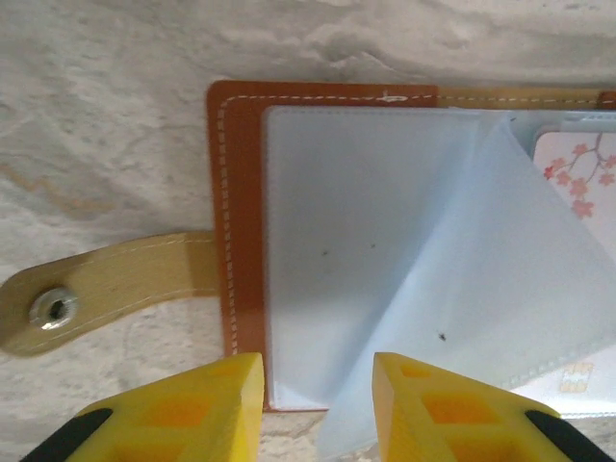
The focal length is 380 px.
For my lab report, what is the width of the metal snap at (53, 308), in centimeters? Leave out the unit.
1.2

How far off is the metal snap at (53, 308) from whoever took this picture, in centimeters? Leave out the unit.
11.9

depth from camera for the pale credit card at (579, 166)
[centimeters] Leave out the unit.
9.9

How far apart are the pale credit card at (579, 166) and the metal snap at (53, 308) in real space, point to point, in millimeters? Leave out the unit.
161

